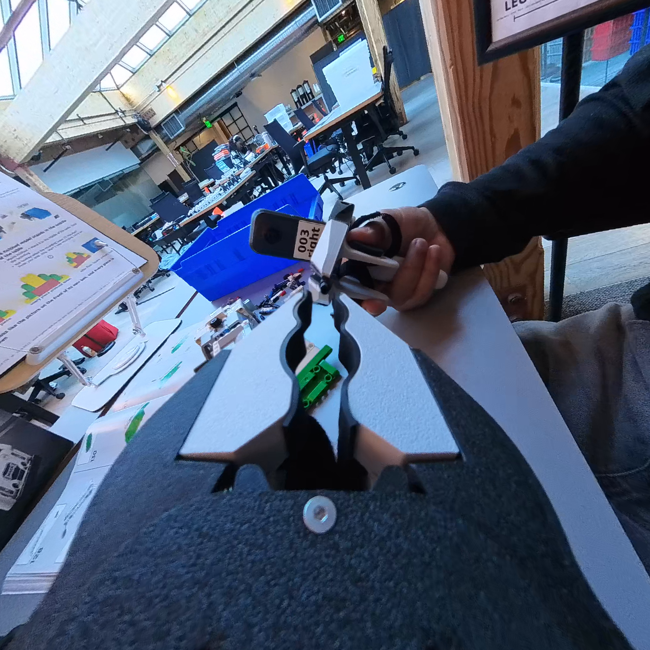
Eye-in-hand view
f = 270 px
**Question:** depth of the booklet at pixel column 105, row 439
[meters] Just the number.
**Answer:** 0.353

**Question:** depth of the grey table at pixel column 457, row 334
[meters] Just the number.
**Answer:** 0.239

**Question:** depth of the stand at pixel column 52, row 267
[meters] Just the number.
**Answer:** 0.454

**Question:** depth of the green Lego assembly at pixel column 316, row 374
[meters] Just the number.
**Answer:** 0.274

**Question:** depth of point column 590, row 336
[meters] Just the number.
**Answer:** 0.306

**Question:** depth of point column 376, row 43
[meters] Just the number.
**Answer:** 3.831

